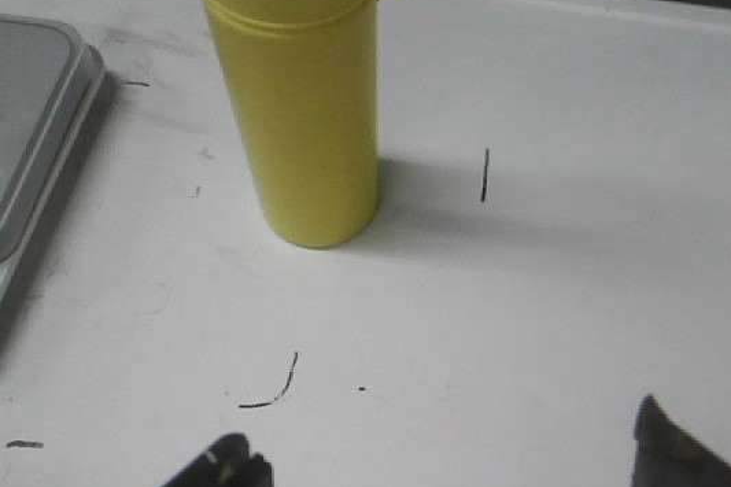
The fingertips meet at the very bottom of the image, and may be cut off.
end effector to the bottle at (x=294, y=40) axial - 0.152 meters
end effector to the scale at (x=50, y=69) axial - 0.267 meters
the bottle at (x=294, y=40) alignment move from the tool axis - Left: 0.053 meters / up: 0.070 meters
